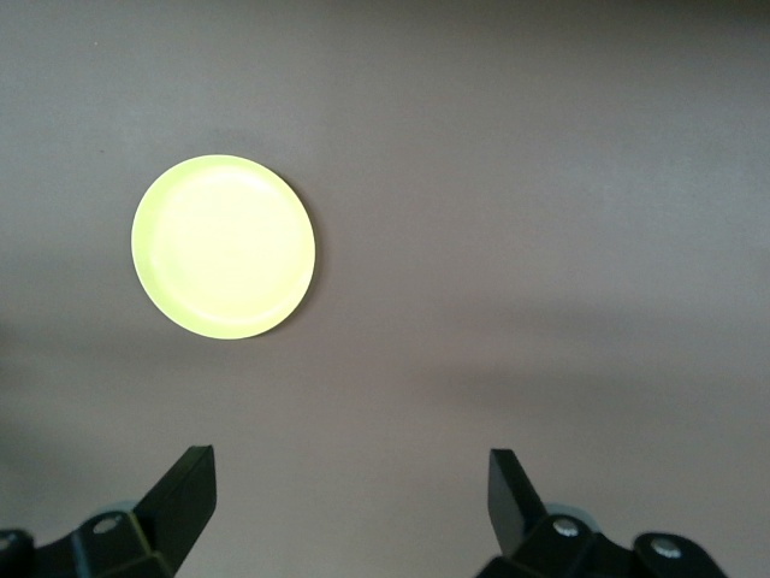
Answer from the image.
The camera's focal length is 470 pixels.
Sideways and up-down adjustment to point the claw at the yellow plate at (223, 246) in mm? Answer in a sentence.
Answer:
Slide 156 mm to the left and 69 mm up.
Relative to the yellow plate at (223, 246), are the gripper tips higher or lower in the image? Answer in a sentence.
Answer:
The gripper tips are lower in the image.
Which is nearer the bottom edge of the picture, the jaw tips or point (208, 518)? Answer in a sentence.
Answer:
Point (208, 518) is nearer the bottom of the picture than the jaw tips.
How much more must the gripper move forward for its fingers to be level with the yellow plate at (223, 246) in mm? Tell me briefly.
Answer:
Roughly 326 mm.
